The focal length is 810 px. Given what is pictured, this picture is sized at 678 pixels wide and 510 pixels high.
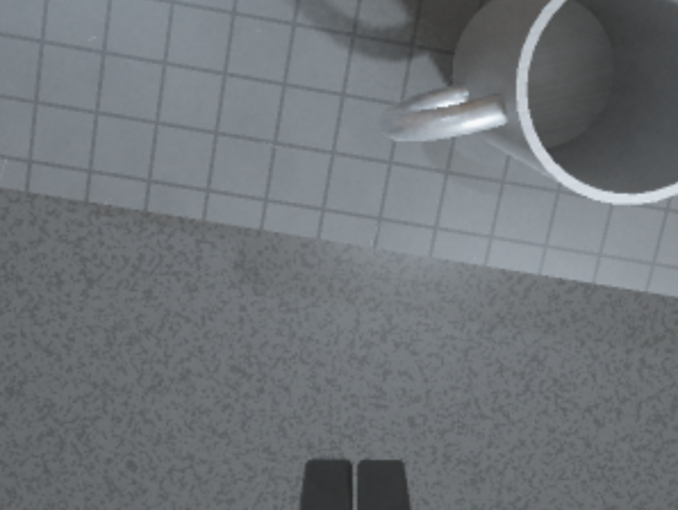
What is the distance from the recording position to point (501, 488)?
43.38 inches

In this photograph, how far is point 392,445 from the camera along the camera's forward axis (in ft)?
3.546

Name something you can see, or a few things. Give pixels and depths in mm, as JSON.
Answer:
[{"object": "mug", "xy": [599, 80], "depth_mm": 330}]

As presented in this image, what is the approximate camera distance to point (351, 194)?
343mm

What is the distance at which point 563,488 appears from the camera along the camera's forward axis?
110.5cm

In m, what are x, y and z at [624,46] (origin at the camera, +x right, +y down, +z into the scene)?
(0.112, -0.082, 0.312)

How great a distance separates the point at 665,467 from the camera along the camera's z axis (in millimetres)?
1102

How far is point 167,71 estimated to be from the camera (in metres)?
0.328

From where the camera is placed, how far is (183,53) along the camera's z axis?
0.326 metres

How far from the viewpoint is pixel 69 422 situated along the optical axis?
105.8 cm
